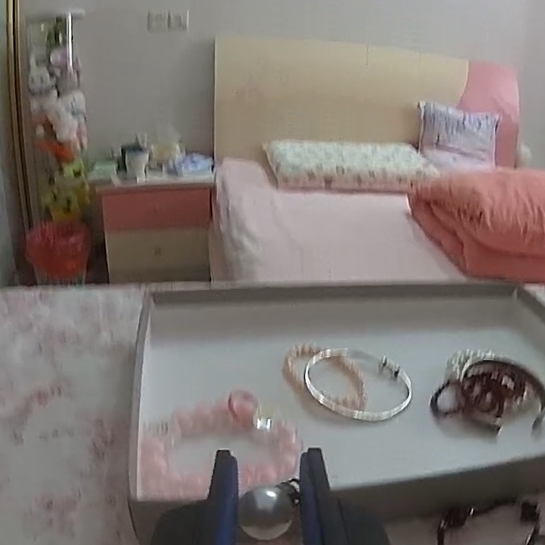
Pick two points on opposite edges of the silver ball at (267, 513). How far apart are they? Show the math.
Physical size: about 1.4 cm
Opposite edges: (267, 485), (267, 541)
Apparent size = 541 - 485 = 56 px
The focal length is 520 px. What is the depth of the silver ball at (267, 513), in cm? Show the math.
Distance = focal length * physical size / apparent size = 520 * 1.4 / 56 = 13.0 cm
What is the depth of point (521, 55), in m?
2.096
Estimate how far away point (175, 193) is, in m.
1.922
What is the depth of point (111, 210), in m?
1.922
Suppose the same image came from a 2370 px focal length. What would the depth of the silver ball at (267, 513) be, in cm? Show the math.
Distance = focal length * physical size / apparent size = 2370 * 1.4 / 56 = 59.2 cm
